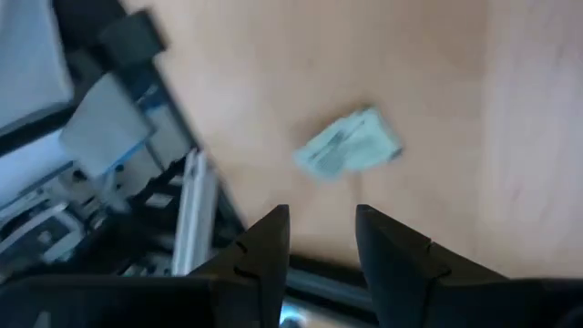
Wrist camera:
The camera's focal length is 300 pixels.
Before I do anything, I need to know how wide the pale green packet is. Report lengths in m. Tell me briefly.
The pale green packet: about 0.034 meters.
